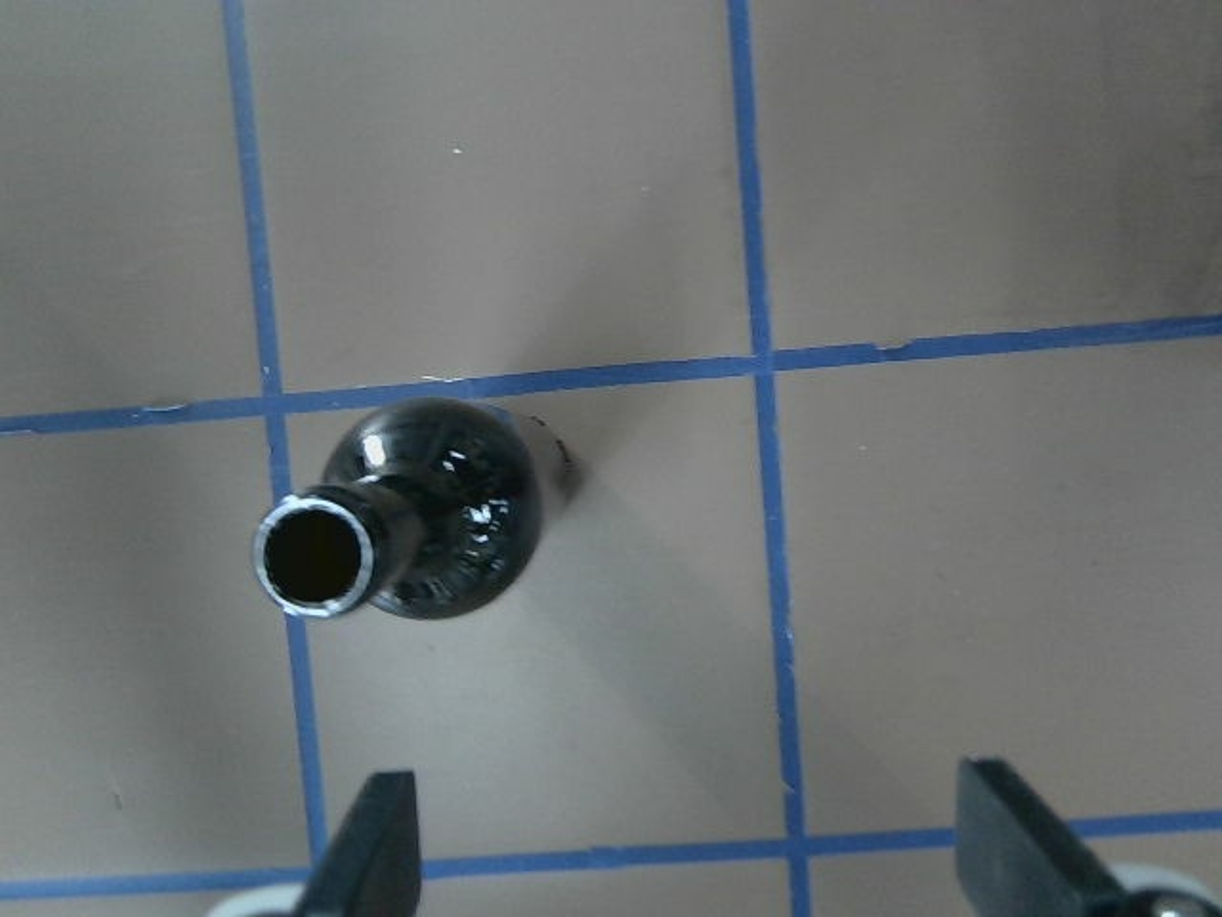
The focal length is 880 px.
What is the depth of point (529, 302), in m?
0.43
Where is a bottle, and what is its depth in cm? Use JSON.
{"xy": [422, 520], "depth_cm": 22.8}
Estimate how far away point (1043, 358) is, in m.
0.42
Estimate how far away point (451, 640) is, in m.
0.44
